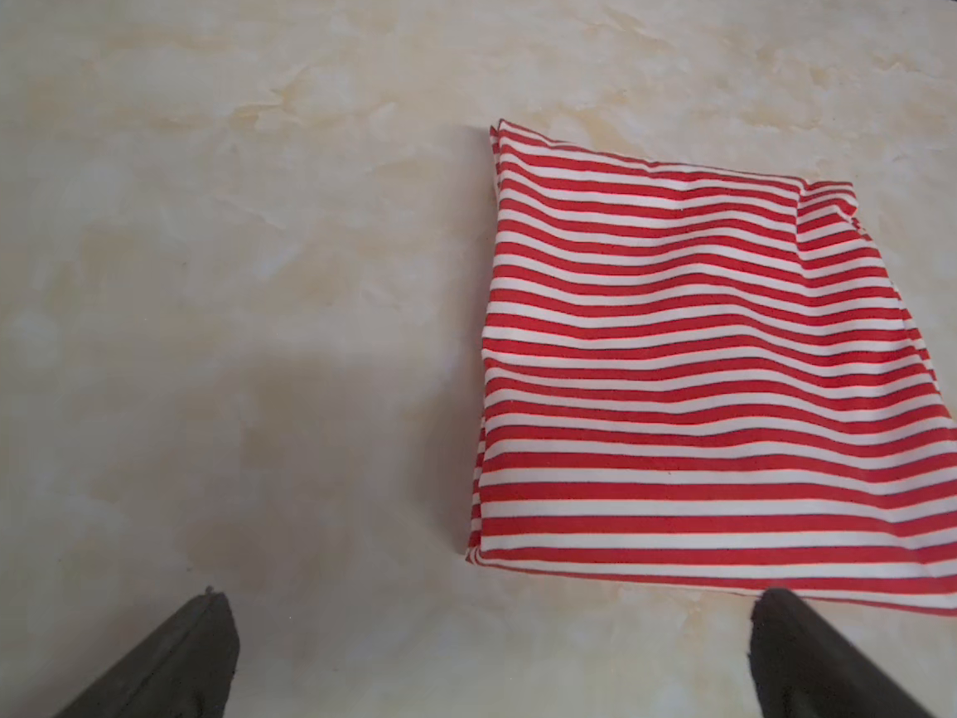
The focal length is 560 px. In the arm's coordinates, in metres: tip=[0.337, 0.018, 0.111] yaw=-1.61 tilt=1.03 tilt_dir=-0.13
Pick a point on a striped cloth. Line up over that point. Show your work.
Striped cloth: at (723, 439)
Going straight down, the gripper lands at: (435, 662)
Error right in the picture ≈ 0.108 m
Error up in the picture ≈ 0.070 m
Picture right, in the arm's axes = (cos(yaw), sin(yaw)) = (cos(-1.61), sin(-1.61)) = (-0.039, -0.999)
Picture up, in the arm's axes = (-sin(yaw), cos(yaw)) = (0.999, -0.039)
Move = error right × picture right + error up × picture up = 0.108 × (-0.039, -0.999) + 0.070 × (0.999, -0.039) = (0.066, -0.111) m
Target = tip + move = (0.337, 0.018) + (0.066, -0.111) = (0.403, -0.093) m
Distance to move = √(0.066² + (-0.111)²) = 0.129 m
Lined up before moving (within 0.02 m)? 0.129 ≥ 0.02, so no
